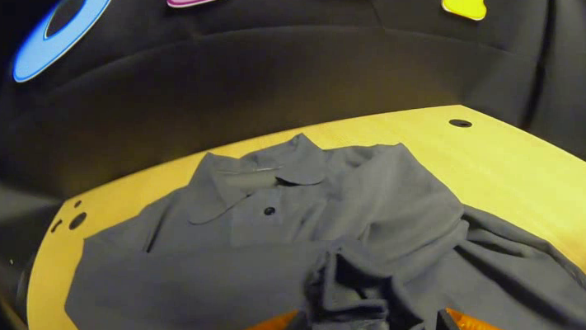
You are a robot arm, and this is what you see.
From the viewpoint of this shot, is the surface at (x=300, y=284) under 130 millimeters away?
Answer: nope
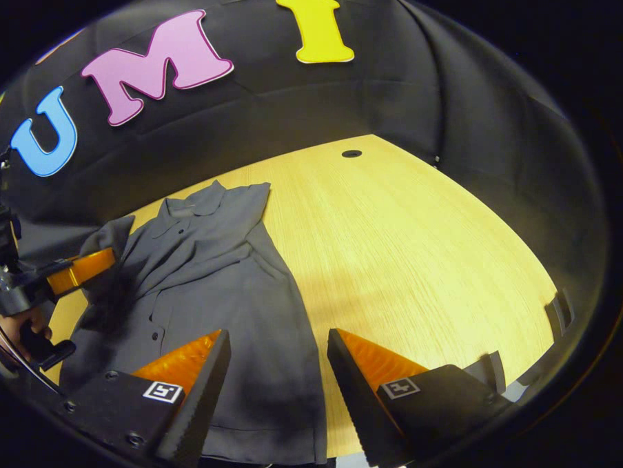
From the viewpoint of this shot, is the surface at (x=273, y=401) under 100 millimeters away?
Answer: nope
